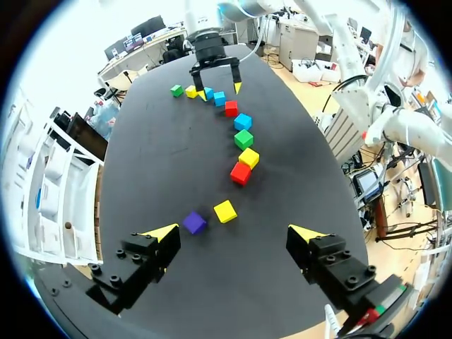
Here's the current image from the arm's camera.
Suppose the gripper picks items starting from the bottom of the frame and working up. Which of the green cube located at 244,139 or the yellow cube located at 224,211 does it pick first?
The yellow cube

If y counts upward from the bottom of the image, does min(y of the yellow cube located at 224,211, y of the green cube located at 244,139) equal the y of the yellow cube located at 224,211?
Yes

